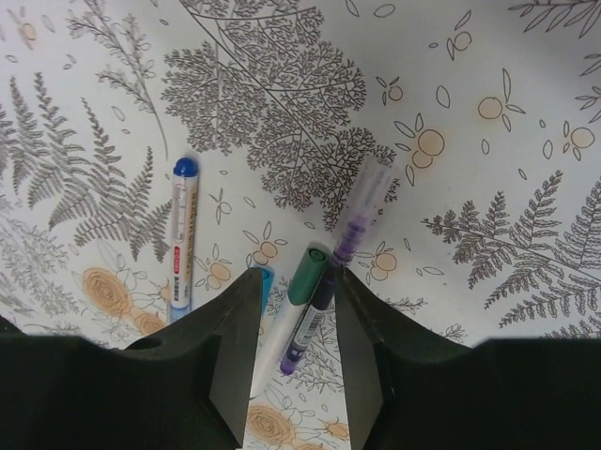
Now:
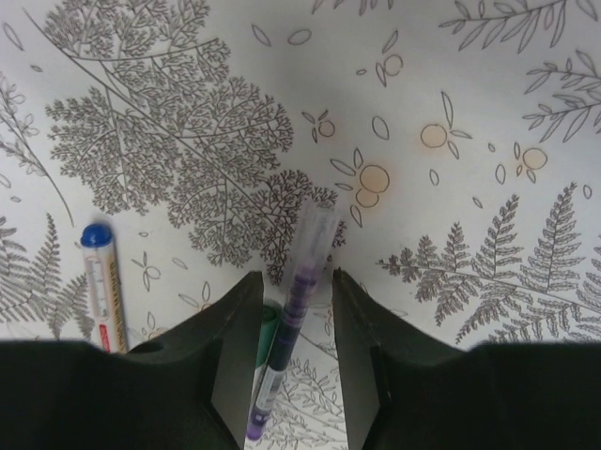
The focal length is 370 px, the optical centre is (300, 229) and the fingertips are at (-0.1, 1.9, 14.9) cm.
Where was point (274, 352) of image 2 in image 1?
[319, 291]
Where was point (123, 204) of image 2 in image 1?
[211, 144]
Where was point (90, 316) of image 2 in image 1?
[166, 240]
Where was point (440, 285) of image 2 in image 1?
[478, 249]
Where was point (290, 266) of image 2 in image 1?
[344, 215]
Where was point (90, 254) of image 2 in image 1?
[179, 182]
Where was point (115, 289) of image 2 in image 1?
[192, 217]
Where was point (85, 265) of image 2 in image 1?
[173, 191]
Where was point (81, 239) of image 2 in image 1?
[173, 169]
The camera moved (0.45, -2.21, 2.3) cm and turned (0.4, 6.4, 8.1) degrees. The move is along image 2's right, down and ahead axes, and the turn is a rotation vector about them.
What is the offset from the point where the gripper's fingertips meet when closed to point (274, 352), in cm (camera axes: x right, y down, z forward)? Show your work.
Match in image 1: (319, 291)
Lens distortion: small
Without the rotation = (319, 291) rotated by (-0.4, -6.4, -8.1) degrees = (287, 293)
Shift in y = 293 − 352 = -59 px
Pixels from centre = 293 − 229 = 64 px
Depth = (focal length × move down − pixels from centre × move ahead) ÷ shift = (370 × (-2.21) − 64 × 2.3) ÷ (-59) = (-817.7 − 147.2) ÷ (-59) = -964.9 ÷ (-59) = 16.4 cm
Right of the camera = (x − centre x) × depth ÷ focal length = (274 − 300) × 16.4 ÷ 370 = -1.2 cm
Down from the camera = (y − centre y) × depth ÷ focal length = (352 − 229) × 16.4 ÷ 370 = 5.5 cm
Offset = (right, down, depth) − fingertips = (-1.2, 5.5, 16.4) − (-0.1, 1.9, 14.9) = (-1.1, 3.6, 1.5) cm
If I closed now, would that point be between the fingertips? no
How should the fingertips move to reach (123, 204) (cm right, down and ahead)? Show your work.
Match in image 1: (211, 144)
Lens distortion: small
Without the rotation = (211, 144) rotated by (-0.4, -6.4, -8.1) degrees = (155, 161)
Shift in y = 161 − 204 = -43 px
Pixels from centre = 161 − 229 = -68 px
Depth = (focal length × move down − pixels from centre × move ahead) ÷ shift = (370 × (-2.21) − (-68) × 2.3) ÷ (-43) = (-817.7 − (-156.4)) ÷ (-43) = -661.3 ÷ (-43) = 15.4 cm
Right of the camera = (x − centre x) × depth ÷ focal length = (123 − 300) × 15.4 ÷ 370 = -7.4 cm
Down from the camera = (y − centre y) × depth ÷ focal length = (204 − 229) × 15.4 ÷ 370 = -1.0 cm
Offset = (right, down, depth) − fingertips = (-7.4, -1.0, 15.4) − (-0.1, 1.9, 14.9) = (-7.3, -2.9, 0.5) cm
If I closed now, would that point be between the fingertips? no
